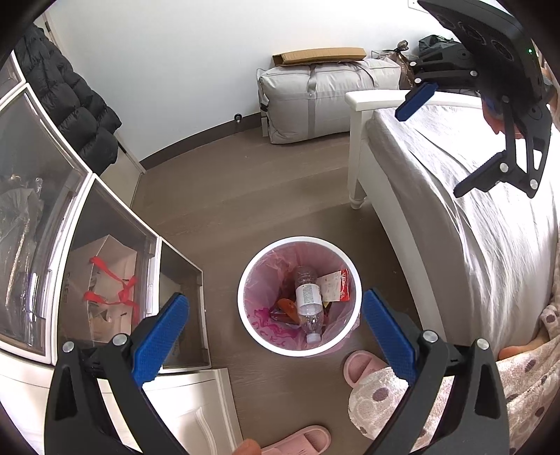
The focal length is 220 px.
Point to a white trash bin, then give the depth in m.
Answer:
(245, 280), 0.465 m

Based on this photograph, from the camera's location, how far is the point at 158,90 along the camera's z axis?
84.6 cm

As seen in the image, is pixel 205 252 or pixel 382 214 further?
pixel 205 252

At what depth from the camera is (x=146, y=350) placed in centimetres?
6.5

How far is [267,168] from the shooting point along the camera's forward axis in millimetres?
1018

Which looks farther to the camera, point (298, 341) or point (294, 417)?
point (294, 417)

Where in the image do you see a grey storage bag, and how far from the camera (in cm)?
(315, 98), 76.7 cm

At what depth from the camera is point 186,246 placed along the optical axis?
889 mm

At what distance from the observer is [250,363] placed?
2.024ft

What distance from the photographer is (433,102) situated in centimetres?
39.1

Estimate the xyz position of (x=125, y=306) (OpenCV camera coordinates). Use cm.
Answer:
(-39.1, 18.6, 43.3)

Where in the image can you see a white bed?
[473, 210]

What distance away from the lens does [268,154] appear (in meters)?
1.07

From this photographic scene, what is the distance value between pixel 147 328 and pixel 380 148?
500mm

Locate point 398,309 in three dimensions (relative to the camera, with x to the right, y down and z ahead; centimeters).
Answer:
(40.5, 25.0, 60.5)

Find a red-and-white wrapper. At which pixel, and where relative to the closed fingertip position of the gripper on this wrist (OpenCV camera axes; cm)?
[336, 288], offset (13.9, 9.0, 34.6)

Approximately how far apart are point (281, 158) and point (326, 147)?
0.24m

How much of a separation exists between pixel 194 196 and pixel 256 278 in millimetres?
718

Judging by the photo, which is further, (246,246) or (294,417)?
(246,246)

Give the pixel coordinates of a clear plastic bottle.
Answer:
(308, 299)

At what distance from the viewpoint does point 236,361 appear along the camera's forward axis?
2.055ft

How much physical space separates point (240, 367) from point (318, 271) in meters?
0.42
